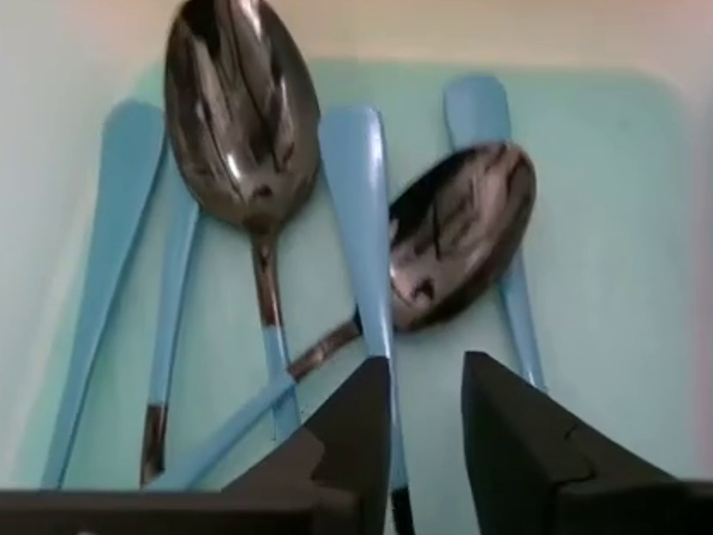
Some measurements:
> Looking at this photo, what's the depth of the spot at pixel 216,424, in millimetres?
139 mm
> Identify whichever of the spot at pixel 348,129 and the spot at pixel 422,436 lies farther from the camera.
the spot at pixel 348,129
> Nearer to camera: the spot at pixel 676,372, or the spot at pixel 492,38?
the spot at pixel 676,372
